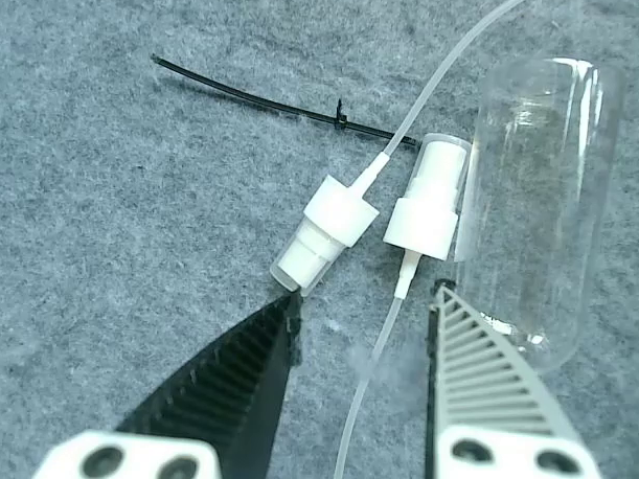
- the spot at pixel column 605, row 81 camera range: 17.1 cm
- the spot at pixel column 161, row 188 camera range: 18.8 cm
- the spot at pixel column 101, row 466 camera range: 7.2 cm
